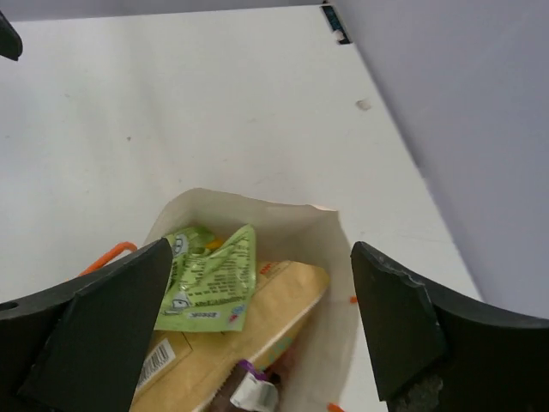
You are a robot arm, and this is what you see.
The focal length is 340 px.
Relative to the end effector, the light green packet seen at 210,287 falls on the left.
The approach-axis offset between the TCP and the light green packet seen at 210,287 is 3.5 centimeters.
